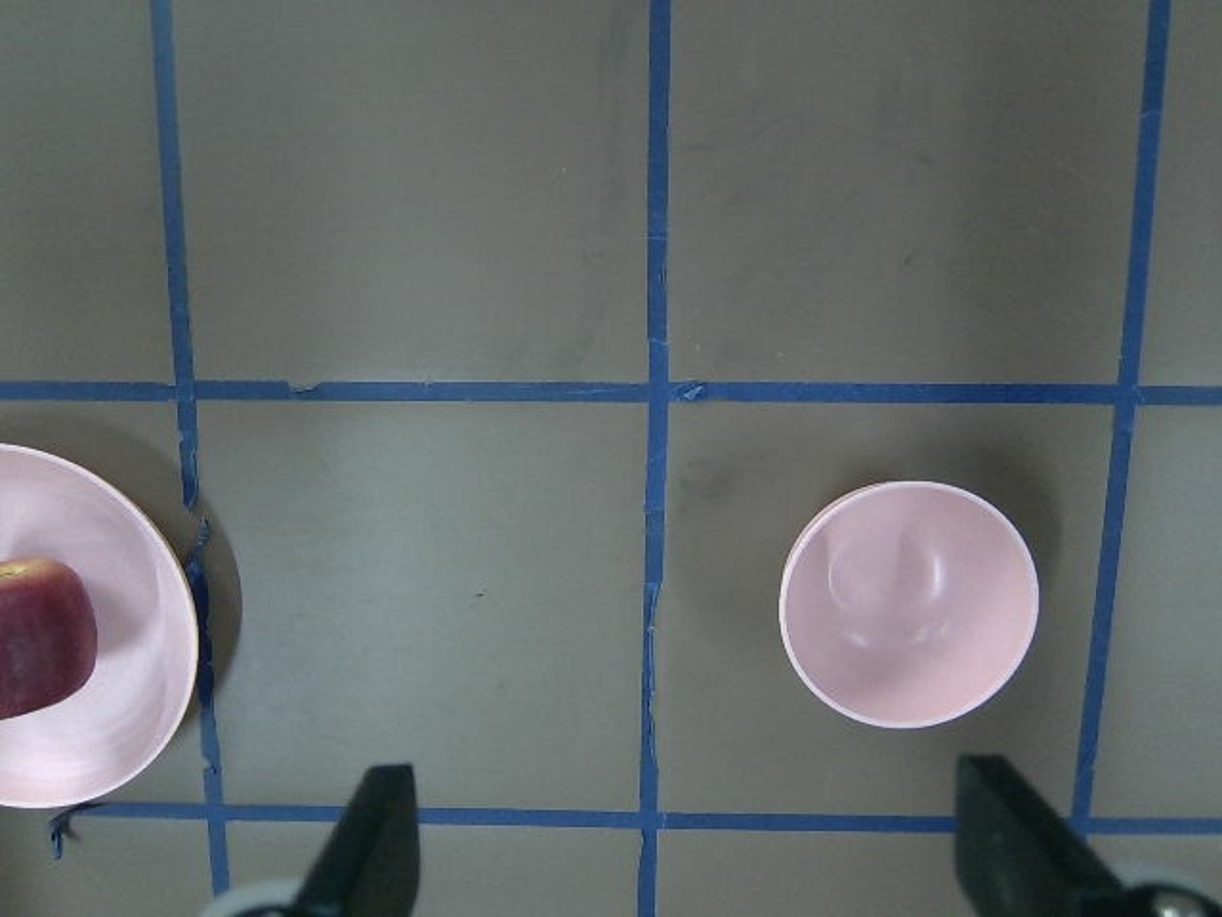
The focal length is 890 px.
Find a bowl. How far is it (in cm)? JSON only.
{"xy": [909, 587], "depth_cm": 46.4}
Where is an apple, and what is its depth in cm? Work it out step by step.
Pixel: (48, 629)
Opposite edges: (48, 560), (48, 705)
Size in pixels = 705 − 560 = 145 px
Real size ≈ 7.4 cm
Distance from the camera = focal length × real size / size in pixels = 890 × 7.4 / 145 = 45.4 cm
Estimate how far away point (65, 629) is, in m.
0.432
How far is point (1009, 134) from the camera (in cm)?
43.1
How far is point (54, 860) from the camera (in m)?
0.507
